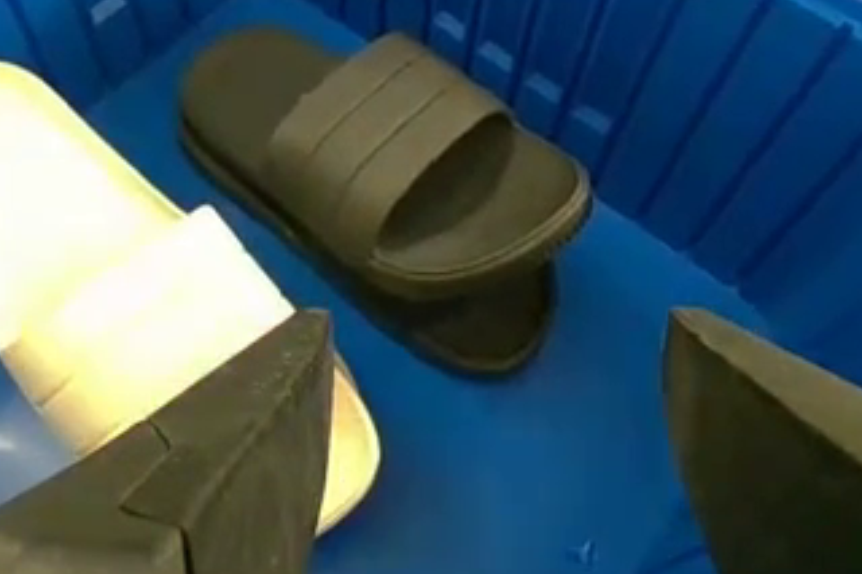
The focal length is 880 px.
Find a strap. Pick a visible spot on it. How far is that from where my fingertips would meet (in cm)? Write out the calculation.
Where the fingertips would meet: pixel (514, 342), depth ~ 10.9 cm
Strap: pixel (394, 106), depth ~ 36.1 cm
Ahead = object depth - fingertip depth = 36.1 - 10.9 = 25.2 cm
Right of the fingertips ~ -2.5 cm
Down from the fingertips ~ -5.4 cm
Straight-line distance = sqrt(ahead**2 + right**2 + down**2) = sqrt(25.2**2 + (-2.5)**2 + (-5.4)**2) = 25.9 cm
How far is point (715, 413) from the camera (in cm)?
9.0
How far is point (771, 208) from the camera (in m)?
0.400
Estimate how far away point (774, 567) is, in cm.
7.9
